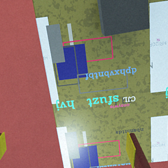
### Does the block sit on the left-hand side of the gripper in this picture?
no

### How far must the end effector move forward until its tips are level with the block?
about 259 mm

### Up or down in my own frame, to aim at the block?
up

